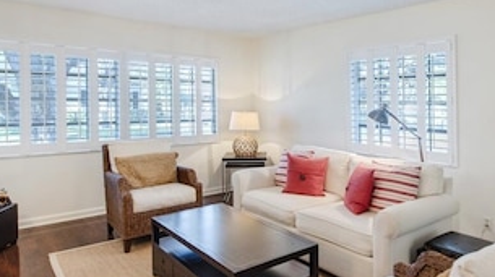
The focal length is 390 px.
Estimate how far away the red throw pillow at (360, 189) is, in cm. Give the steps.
Edge pixels: (364, 165), (354, 214)
True size ≈ 41.2 cm
Apparent size = √((364 - 354)² + (214 - 165)²) = 50 px
Depth = focal length · true size / apparent size = 390 · 41.2 / 50 = 321.4 cm
